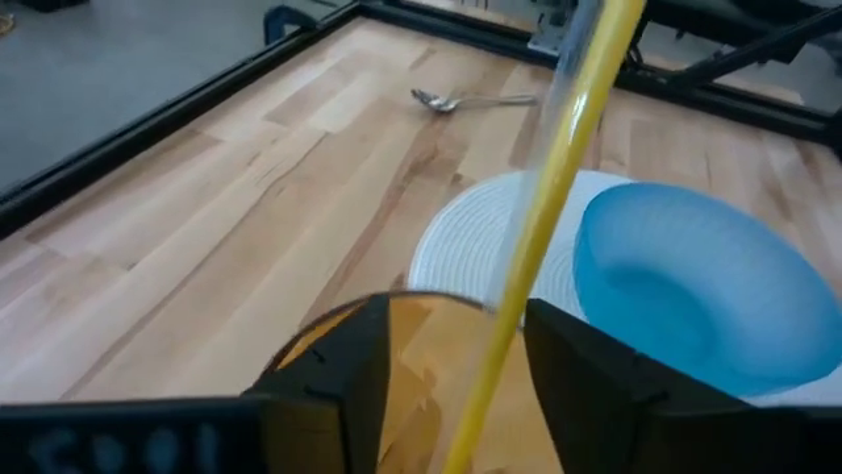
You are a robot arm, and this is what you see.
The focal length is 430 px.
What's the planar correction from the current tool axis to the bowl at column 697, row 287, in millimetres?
Right 219 millimetres / down 102 millimetres.
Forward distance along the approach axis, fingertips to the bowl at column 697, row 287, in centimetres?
22.6 centimetres.
